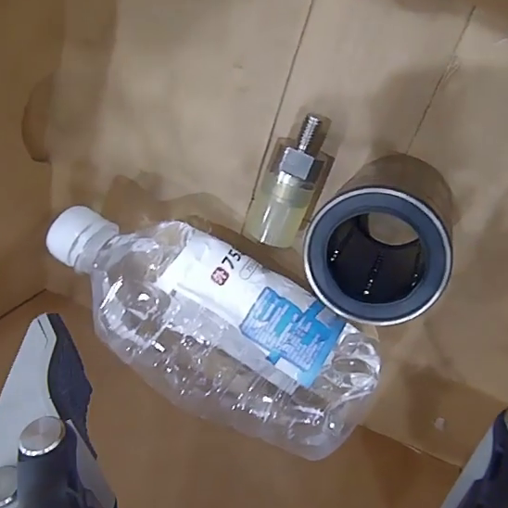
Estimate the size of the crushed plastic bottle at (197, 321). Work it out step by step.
Real span ≈ 18.5 cm
Edges: (48, 233), (360, 418)
Span in pixels = √((360 - 48)² + (418 - 233)²) = 363 px
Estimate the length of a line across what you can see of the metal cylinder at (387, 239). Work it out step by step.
Real span ≈ 4.9 cm
Edges: (305, 239), (451, 239)
Span in pixels = 451 - 305 = 146 px
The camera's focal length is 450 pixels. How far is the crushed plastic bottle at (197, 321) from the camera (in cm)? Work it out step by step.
Depth = focal length × real span / span in pixels = 450 × 18.5 / 363 = 22.9 cm
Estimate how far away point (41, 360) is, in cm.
9.8
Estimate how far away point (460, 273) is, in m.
0.222
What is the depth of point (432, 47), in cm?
18.2
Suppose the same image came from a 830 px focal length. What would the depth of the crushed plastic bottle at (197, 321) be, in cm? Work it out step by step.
Depth = focal length × real span / span in pixels = 830 × 18.5 / 363 = 42.3 cm
